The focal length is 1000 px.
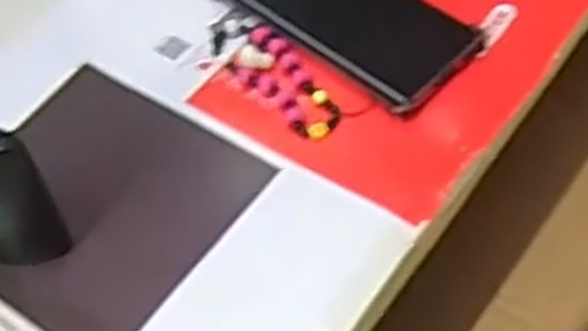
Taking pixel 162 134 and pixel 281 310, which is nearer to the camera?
pixel 281 310

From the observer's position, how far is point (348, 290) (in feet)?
1.62

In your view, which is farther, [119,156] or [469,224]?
[469,224]

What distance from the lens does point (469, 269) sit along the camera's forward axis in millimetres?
619

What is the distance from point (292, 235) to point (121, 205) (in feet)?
0.32

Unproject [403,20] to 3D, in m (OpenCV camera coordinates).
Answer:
(0.065, -0.086, 0.586)

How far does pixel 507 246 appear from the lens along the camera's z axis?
24.55 inches

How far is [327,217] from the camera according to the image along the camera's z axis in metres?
0.52

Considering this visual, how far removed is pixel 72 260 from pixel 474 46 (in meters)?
0.25

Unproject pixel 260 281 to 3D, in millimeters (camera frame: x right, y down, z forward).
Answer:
(-16, 57, 500)

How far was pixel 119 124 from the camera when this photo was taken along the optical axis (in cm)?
56.5

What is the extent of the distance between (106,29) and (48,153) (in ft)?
0.36

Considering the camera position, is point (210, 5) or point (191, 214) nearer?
point (191, 214)

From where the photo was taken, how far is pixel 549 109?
682 millimetres

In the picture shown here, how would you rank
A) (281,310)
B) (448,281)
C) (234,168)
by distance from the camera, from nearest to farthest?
(281,310) < (234,168) < (448,281)

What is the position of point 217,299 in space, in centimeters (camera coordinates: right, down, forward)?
(-3.7, 6.6, 49.6)

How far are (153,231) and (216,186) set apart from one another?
0.04 meters

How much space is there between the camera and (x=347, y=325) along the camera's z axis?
48.3 centimetres

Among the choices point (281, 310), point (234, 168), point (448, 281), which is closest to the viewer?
point (281, 310)

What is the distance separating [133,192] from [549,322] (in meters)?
0.25

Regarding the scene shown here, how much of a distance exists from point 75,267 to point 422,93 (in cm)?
20.8

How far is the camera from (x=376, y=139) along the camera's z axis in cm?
54.5

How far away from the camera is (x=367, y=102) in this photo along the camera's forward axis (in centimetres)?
55.7
